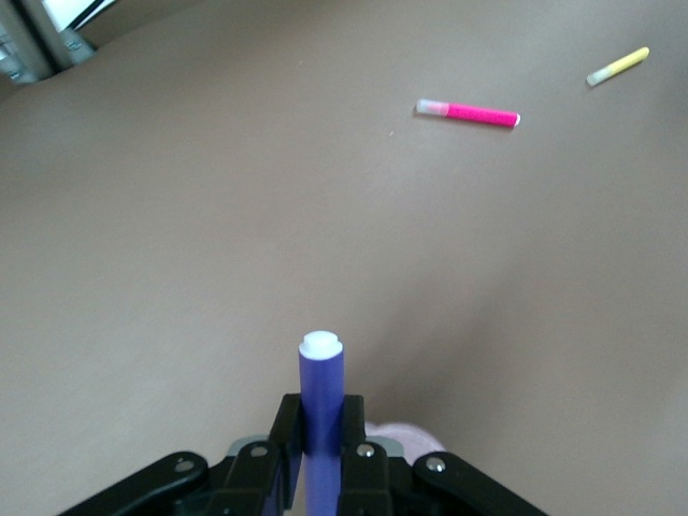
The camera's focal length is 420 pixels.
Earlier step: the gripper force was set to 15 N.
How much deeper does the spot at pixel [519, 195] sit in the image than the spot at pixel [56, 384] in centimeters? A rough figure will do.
16 cm
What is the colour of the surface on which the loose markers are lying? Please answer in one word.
Beige
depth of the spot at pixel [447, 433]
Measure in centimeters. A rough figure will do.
38 cm
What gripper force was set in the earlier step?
15 N
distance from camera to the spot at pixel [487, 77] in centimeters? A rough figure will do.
53 cm
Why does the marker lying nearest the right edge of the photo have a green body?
The marker nearest the right edge does not have a green body; it is yellow.
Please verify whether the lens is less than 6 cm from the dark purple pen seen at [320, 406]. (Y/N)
N
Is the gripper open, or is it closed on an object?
Closed on an object
